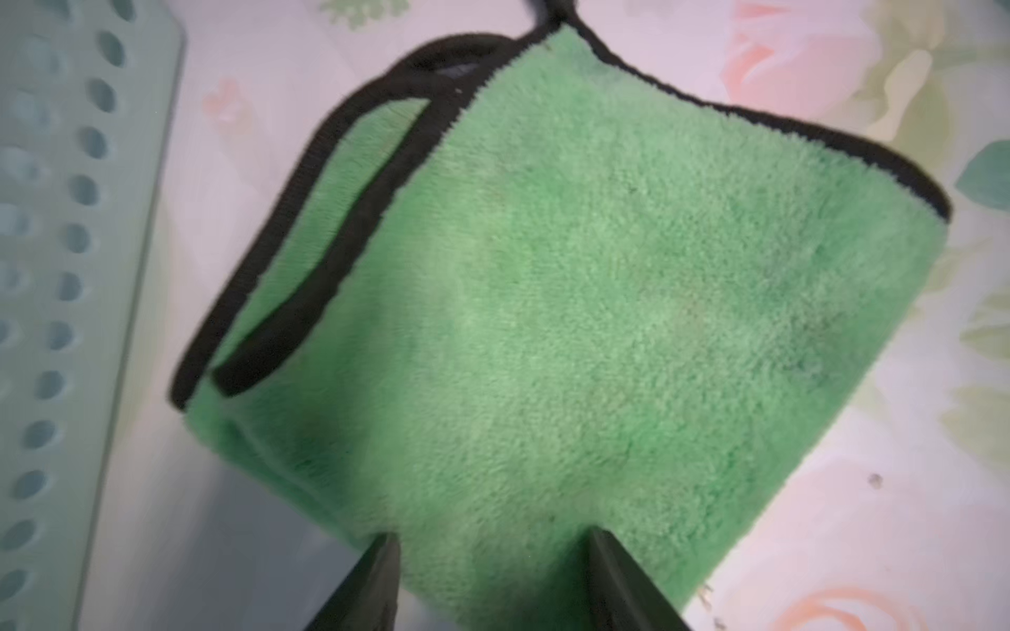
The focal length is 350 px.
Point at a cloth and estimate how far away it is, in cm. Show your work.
Pixel: (575, 326)
Endpoints: (312, 137), (795, 467)
Span in the image = √((795 − 312)² + (467 − 137)²) = 585 px
Physical span ≈ 17.6 cm
Distance from the camera = focal length × physical span / span in the image = 350 × 17.6 / 585 = 10.5 cm
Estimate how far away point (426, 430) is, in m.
0.095
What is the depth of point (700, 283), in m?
0.101
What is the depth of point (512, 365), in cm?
10.0
